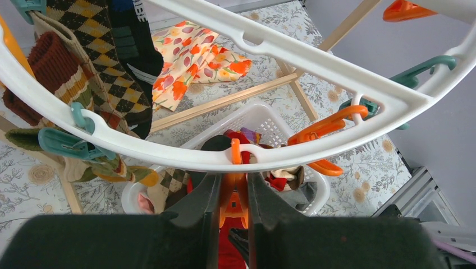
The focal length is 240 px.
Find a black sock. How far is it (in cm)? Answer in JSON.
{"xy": [139, 56], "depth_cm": 36.4}
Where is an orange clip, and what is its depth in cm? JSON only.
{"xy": [333, 123], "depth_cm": 12.3}
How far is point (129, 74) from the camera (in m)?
0.381
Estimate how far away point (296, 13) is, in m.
0.814
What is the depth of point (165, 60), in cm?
54.9
